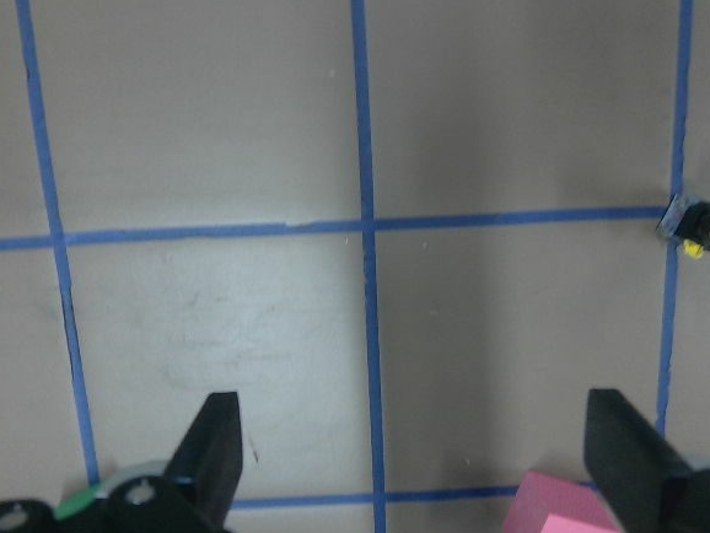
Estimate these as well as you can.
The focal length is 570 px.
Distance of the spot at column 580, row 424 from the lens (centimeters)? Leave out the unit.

46.6

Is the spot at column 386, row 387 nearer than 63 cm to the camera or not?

yes

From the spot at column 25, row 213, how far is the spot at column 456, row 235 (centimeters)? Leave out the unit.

32.8

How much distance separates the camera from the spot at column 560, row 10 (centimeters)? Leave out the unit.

41.3

